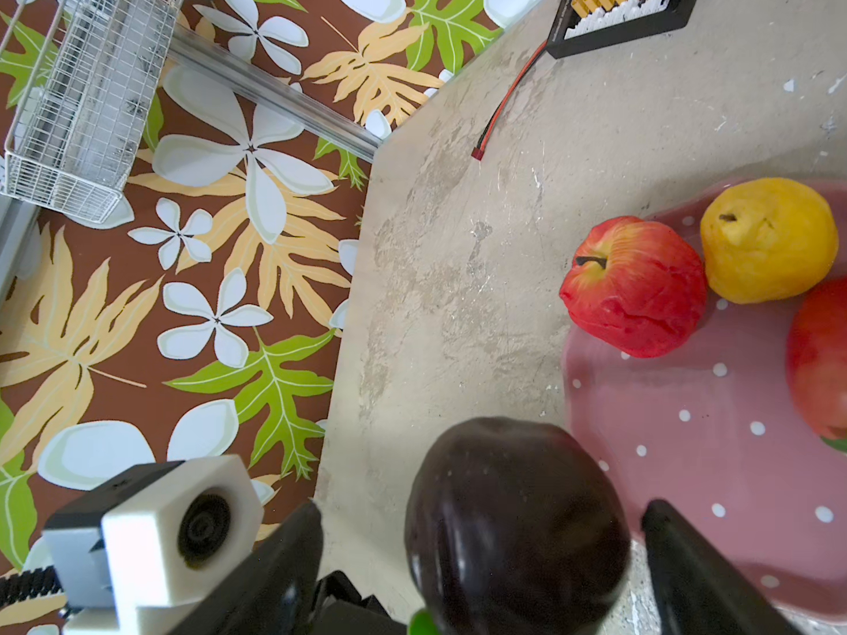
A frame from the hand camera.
Prompt: I want to touch the dark purple fruit. How should I move, in my own frame? Give it in cm. Format: JSON Positive means right and down and forward.
Response: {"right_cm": 0.8, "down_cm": -0.8, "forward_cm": -0.5}

Prompt: Check whether the red apple at x=635, y=282 sits less than 9.5 centimeters away from the jaw tips. Format: JSON
Response: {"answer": false}

